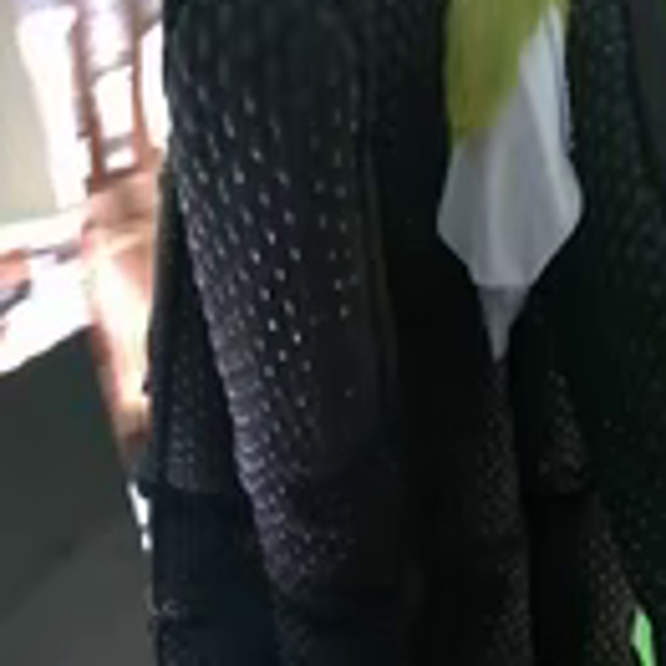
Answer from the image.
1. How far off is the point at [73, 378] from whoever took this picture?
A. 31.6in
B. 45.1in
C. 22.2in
A.
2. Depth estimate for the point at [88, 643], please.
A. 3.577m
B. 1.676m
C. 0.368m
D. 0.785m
D.
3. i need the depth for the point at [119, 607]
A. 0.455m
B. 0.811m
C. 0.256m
B.
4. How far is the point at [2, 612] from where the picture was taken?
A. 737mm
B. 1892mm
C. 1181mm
A.
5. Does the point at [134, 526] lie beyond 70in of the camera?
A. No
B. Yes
A.
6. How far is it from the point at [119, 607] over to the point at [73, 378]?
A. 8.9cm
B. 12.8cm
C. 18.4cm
C.
